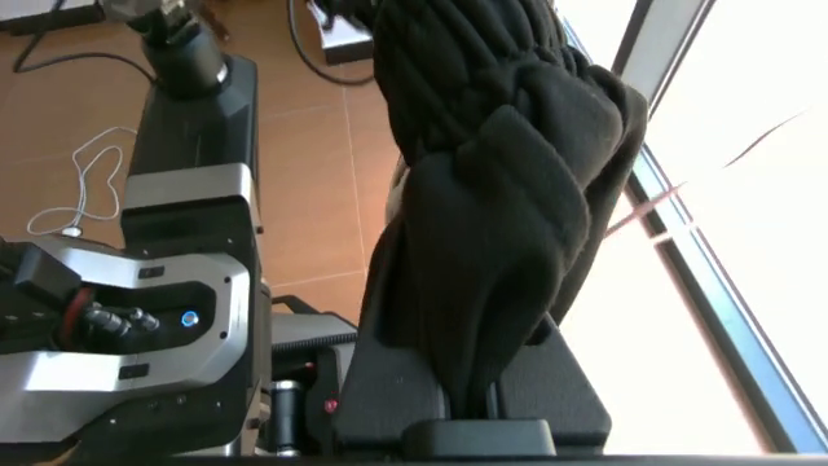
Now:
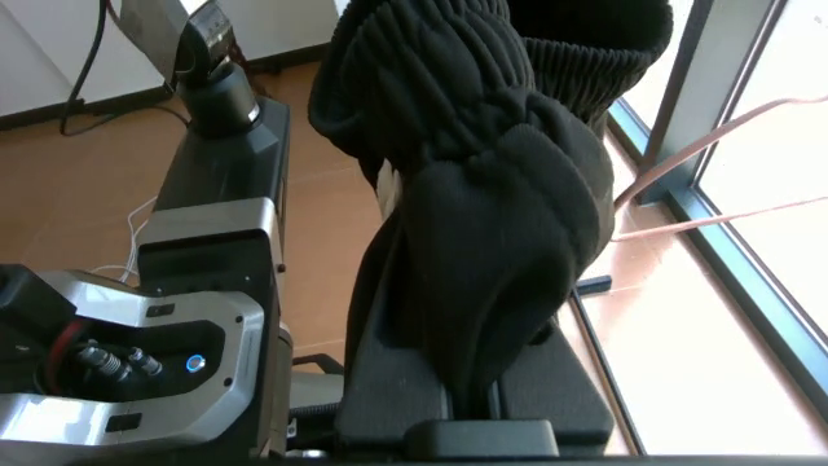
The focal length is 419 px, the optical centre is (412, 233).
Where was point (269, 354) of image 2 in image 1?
[256, 308]
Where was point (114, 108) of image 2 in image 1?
[38, 27]
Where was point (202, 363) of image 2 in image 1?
[196, 318]
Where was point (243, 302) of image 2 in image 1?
[229, 263]
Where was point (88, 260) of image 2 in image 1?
[34, 203]
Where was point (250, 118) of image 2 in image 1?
[218, 79]
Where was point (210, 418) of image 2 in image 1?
[210, 366]
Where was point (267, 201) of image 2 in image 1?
[243, 167]
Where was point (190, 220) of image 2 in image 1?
[169, 185]
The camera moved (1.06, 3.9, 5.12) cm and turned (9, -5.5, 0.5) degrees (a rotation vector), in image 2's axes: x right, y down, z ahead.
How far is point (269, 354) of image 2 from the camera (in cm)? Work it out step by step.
Match in image 1: (256, 308)
Lens distortion: small
Corrected for the turn = (256, 308) rotated by (-9, 5.5, -0.5) degrees = (296, 376)
Shift in x = 296 - 269 = 27 px
Pixels from centre = 296 - 412 = -116 px
Depth = (focal length * move right - pixels from centre * move ahead) / shift = (419 * 1.06 - (-116) * 5.12) / 27 = (444.14 - (-593.92)) / 27 = 1038.06 / 27 = 38.4 cm
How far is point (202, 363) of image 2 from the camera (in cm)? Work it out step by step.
Match in image 1: (196, 318)
Lens distortion: small
Corrected for the turn = (196, 318) rotated by (-9, 5.5, -0.5) degrees = (237, 386)
Shift in x = 237 - 202 = 35 px
Pixels from centre = 237 - 412 = -175 px
Depth = (focal length * move right - pixels from centre * move ahead) / shift = (419 * 1.06 - (-175) * 5.12) / 35 = (444.14 - (-896)) / 35 = 1340.14 / 35 = 38.3 cm
